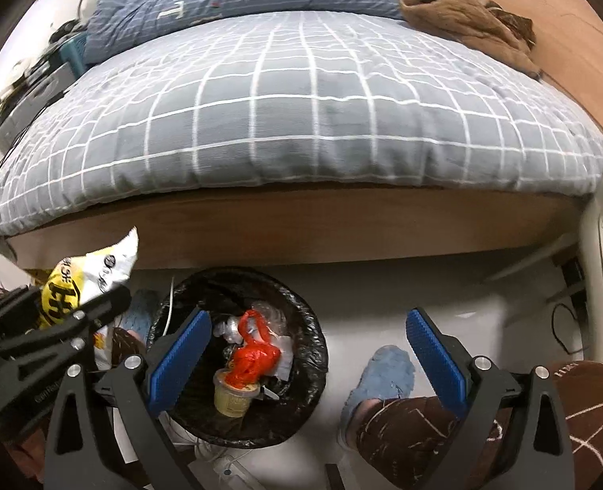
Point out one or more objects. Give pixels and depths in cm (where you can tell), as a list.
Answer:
- yellow cup [233, 398]: 34.7 cm
- knotted red plastic bag [253, 359]: 37.6 cm
- grey checked cover [305, 103]: 16.9 cm
- bin [313, 335]: 31.9 cm
- brown garment [464, 20]

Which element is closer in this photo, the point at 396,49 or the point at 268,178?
the point at 268,178

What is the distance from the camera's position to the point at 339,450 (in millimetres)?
419

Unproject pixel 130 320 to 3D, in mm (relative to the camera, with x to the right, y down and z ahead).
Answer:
(-465, 204, 521)

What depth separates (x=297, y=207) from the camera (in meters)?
0.26

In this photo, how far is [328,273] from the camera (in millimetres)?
631

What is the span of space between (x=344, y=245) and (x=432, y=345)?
0.831 ft

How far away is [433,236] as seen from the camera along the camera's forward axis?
0.32 m

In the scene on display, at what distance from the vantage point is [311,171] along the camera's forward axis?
0.632 feet

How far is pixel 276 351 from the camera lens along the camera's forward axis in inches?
15.39

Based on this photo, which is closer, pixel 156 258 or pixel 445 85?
pixel 445 85

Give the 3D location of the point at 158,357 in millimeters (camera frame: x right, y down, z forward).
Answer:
(-52, 41, 72)

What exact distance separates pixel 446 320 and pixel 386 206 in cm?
47.6

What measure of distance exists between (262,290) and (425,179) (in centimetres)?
28.4

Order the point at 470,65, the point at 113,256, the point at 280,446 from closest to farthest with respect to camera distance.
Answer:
the point at 113,256, the point at 470,65, the point at 280,446

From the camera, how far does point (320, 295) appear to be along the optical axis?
60.3 centimetres

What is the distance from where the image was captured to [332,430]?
0.44 meters

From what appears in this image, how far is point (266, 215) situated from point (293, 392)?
0.867 ft
